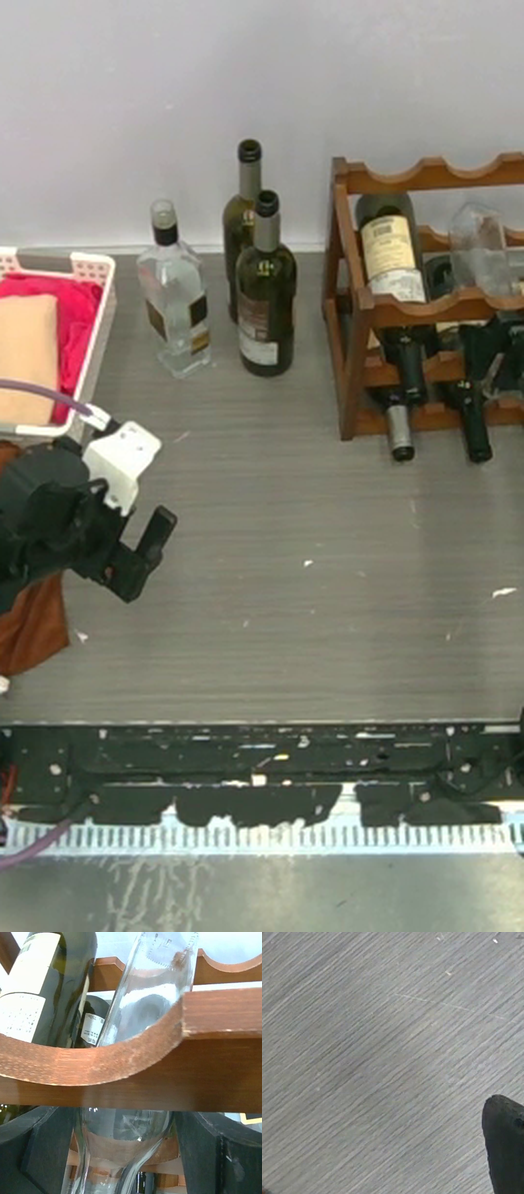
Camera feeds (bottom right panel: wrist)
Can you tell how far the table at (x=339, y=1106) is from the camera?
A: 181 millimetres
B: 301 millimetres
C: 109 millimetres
B

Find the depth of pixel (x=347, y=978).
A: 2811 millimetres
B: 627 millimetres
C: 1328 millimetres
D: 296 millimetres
D

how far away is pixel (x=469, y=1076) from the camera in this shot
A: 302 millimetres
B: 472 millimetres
A

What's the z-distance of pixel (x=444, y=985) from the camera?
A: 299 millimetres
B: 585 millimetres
A

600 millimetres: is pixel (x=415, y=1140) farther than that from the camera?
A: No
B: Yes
A

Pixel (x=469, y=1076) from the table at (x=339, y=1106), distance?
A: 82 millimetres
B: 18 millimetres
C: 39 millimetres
A

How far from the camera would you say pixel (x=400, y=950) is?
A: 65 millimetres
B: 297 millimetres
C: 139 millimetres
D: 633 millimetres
B

